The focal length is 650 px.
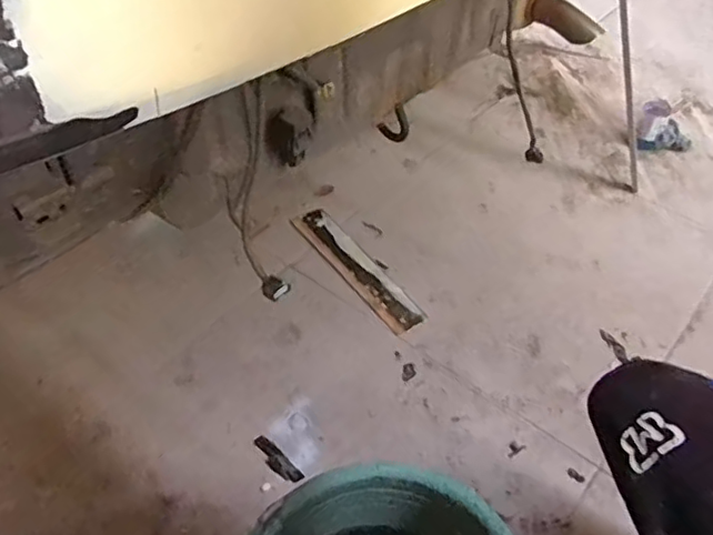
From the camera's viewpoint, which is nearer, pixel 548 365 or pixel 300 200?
pixel 548 365

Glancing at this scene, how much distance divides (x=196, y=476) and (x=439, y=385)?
0.371 metres

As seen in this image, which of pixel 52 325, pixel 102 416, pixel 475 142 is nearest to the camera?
pixel 102 416

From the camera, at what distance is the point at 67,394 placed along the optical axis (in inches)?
37.11

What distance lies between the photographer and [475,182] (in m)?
1.310

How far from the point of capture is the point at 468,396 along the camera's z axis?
38.04 inches

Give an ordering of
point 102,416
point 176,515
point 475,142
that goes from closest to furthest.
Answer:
point 176,515
point 102,416
point 475,142

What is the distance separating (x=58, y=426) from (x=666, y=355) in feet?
3.024

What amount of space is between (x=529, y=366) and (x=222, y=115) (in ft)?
2.055

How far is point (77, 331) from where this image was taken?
3.333ft

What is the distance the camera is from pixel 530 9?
3.634ft

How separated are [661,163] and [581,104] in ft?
0.829

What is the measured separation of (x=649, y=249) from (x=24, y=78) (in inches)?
44.93

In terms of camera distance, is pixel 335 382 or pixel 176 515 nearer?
pixel 176 515

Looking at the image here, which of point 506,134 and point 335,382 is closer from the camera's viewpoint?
point 335,382

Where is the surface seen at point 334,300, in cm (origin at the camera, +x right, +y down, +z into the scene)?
(-3.6, 5.5, 108.3)

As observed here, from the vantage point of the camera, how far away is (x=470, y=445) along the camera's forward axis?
2.982 ft

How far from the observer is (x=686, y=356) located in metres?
1.031

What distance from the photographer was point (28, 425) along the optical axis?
0.907m

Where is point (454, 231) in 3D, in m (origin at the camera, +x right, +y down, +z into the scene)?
(0.182, -0.067, 1.205)

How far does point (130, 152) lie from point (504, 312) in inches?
27.87

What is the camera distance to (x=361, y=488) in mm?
674

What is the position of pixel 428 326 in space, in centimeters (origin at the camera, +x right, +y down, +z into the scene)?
(11.7, 9.7, 106.0)
